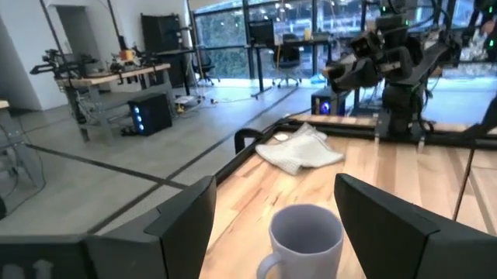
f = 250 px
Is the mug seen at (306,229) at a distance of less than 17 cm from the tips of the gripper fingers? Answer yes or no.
No
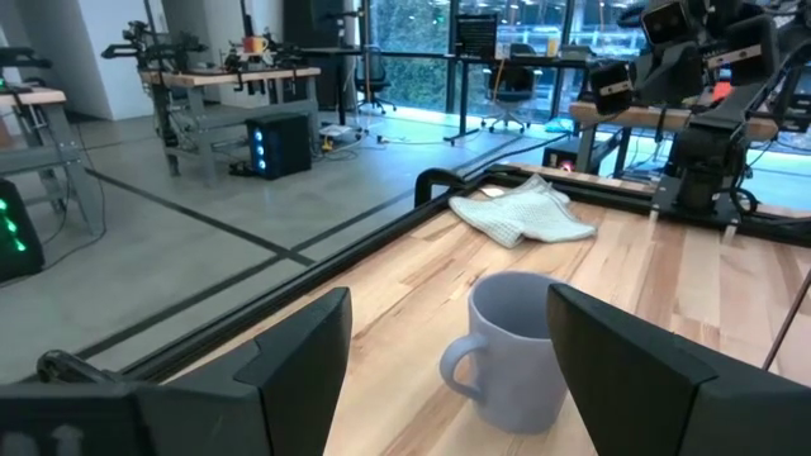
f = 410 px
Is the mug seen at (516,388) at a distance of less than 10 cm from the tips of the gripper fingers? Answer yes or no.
No
